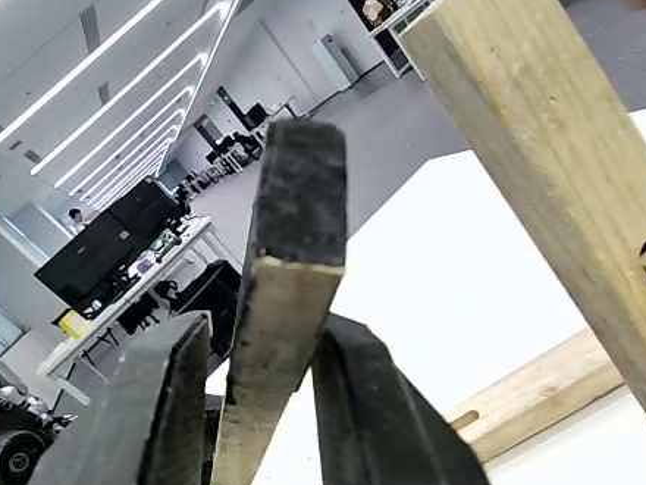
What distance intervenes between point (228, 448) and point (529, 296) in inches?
12.94

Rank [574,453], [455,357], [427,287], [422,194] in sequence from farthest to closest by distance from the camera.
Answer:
[422,194] → [427,287] → [455,357] → [574,453]

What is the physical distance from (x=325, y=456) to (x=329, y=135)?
0.179 feet

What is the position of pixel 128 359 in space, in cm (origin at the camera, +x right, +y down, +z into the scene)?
(-3.2, 1.9, 6.9)

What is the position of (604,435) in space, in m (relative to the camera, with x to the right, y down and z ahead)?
(0.151, 0.106, 0.254)

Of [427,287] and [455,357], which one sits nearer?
[455,357]

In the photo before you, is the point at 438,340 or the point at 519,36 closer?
the point at 519,36

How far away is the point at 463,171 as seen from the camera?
0.659m

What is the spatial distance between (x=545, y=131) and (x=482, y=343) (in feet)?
0.968

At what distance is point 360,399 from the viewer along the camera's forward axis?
0.066m

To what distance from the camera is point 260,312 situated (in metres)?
0.070

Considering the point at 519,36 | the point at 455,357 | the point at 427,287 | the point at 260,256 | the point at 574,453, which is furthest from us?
the point at 427,287

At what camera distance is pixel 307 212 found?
0.231 feet

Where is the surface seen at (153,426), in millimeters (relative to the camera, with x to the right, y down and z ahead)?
(-23, 25, 56)

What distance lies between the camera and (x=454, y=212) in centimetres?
58.2

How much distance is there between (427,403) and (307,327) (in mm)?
22

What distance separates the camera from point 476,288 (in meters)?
0.431

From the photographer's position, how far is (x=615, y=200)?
0.109 metres

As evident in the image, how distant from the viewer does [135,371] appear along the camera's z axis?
0.067 m

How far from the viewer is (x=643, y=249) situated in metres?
0.111

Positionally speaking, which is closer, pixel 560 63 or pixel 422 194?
pixel 560 63

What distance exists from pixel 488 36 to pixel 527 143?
2.3cm
